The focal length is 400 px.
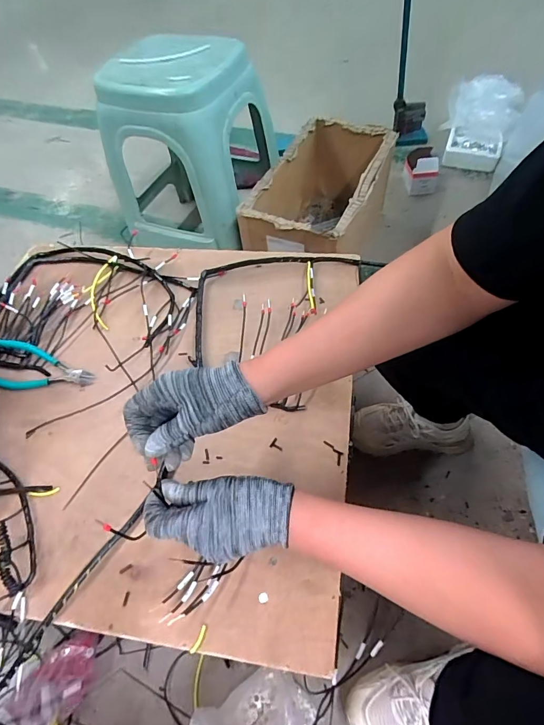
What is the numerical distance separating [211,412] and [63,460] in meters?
0.31

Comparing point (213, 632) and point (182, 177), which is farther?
point (182, 177)

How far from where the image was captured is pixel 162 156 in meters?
1.41

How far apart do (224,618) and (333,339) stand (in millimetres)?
317

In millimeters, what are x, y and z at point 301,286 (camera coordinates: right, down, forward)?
(53, -133, 689)

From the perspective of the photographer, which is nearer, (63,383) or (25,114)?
(63,383)

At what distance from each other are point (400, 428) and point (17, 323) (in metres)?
0.70

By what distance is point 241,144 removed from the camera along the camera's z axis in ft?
5.25

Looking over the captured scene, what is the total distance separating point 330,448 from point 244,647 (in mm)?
232

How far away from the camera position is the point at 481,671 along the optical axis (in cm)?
28.9

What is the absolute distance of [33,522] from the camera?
50.0 cm

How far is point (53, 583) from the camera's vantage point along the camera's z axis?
46.3cm

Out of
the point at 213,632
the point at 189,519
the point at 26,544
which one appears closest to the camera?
the point at 189,519

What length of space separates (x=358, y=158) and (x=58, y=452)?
1023mm

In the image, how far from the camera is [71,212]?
4.354 ft

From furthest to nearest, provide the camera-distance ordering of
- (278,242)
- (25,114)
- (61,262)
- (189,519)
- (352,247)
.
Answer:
(25,114), (352,247), (278,242), (61,262), (189,519)

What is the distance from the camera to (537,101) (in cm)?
117.9

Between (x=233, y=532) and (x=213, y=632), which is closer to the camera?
(x=233, y=532)

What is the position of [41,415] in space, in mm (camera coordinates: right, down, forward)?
(-334, 77, 586)

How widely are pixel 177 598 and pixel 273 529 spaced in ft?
0.51

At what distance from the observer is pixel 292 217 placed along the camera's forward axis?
3.849 ft

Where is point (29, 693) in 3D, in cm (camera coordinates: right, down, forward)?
(-36.4, 49.8, 61.4)

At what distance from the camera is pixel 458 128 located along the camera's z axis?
1.33 metres
